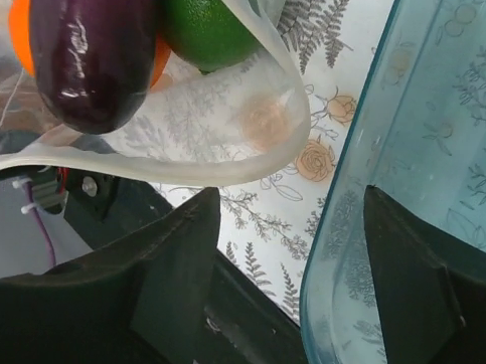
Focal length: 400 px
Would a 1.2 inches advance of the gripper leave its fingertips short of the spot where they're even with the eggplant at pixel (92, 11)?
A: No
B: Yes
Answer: B
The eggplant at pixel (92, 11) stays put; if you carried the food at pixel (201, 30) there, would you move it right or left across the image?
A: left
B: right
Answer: A
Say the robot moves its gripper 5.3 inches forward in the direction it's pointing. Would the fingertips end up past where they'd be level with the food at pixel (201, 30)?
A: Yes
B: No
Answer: A
